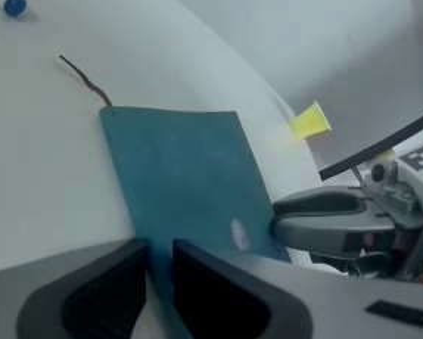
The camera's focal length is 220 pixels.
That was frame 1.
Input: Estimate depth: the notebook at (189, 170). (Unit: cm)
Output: 16.1 cm.
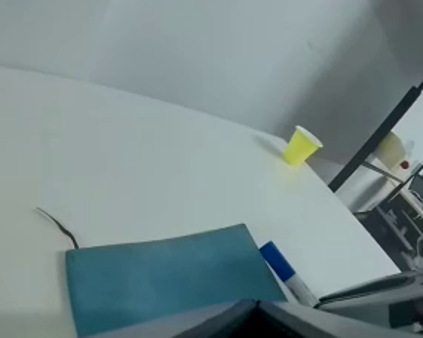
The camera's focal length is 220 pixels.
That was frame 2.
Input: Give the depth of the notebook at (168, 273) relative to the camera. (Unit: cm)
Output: 15.7 cm.
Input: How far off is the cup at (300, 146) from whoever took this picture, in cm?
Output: 47.3 cm.
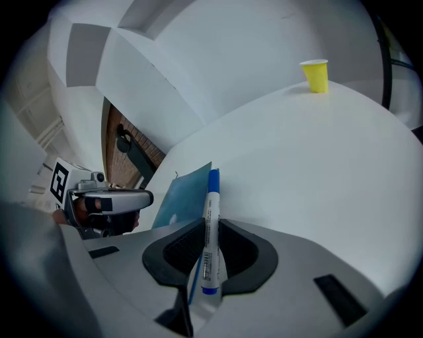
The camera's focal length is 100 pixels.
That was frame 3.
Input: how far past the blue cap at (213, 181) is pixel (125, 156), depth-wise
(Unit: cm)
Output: 111.9 cm.
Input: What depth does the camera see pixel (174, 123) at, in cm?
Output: 46.8 cm.
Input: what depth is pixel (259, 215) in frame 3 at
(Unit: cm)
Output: 9.8 cm.
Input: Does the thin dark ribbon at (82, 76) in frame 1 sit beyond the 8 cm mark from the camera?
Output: Yes.
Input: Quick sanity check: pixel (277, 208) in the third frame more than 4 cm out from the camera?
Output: Yes.
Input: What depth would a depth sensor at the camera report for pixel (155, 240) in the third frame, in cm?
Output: 5.6 cm.
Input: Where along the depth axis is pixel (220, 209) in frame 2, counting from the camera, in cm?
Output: 25.7 cm.
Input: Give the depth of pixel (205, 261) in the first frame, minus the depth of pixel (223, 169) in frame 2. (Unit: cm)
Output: -24.0 cm.
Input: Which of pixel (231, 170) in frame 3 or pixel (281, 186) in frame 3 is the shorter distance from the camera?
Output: Pixel (281, 186) in frame 3.
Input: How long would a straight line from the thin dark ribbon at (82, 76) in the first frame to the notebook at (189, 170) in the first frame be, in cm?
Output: 10.1 cm.
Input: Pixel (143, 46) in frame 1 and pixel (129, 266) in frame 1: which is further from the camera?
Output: Pixel (143, 46) in frame 1.
